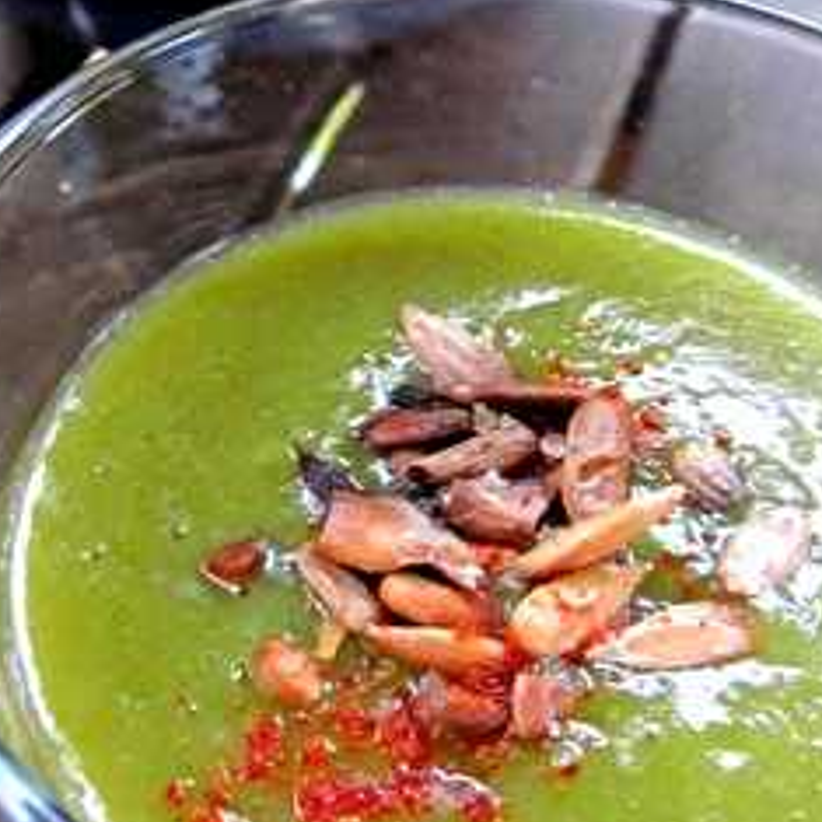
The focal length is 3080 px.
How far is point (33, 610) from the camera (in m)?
0.194
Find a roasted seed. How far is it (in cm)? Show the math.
Pixel: (596, 536)
Edges: (515, 571), (680, 494)
Apparent size = sqrt((680 - 515)**2 + (571 - 494)**2) = 182 px
Physical size ~ 1.1 cm
Distance from the camera = focal length * physical size / apparent size = 3080 * 1.1 / 182 = 18.6 cm
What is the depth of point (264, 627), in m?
0.186
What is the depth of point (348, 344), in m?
0.209
